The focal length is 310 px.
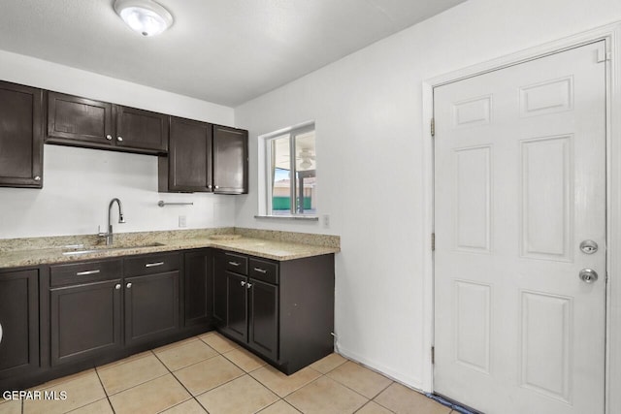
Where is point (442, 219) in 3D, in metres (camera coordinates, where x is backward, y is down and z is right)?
(-2.01, 0.08, 0.86)

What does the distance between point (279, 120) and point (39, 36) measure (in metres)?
1.94

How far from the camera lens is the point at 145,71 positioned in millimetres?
2834

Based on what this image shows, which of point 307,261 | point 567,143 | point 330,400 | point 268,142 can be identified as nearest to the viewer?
point 567,143

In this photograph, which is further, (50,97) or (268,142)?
(268,142)

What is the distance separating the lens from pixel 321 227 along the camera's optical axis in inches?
109

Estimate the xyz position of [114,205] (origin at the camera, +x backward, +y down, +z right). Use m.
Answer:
(-3.04, -0.02, -1.91)

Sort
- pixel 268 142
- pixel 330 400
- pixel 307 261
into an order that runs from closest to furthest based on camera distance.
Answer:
1. pixel 330 400
2. pixel 307 261
3. pixel 268 142

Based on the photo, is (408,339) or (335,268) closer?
(408,339)

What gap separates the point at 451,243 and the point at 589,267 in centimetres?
66

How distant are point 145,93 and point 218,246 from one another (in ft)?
5.84

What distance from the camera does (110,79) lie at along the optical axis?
2965 mm

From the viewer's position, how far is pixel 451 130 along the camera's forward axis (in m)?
1.96

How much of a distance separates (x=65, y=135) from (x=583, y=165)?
11.4 feet

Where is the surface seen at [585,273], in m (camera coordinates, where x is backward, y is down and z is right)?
(-1.51, 0.32, 1.34)

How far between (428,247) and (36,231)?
3128 millimetres

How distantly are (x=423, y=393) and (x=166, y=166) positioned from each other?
295 cm

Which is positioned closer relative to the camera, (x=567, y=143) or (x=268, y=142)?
(x=567, y=143)

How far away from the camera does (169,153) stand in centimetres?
308

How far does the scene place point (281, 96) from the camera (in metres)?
3.20

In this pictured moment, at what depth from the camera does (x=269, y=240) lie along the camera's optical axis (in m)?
3.25

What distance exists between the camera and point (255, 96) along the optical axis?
11.5 feet

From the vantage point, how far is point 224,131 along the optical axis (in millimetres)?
3471
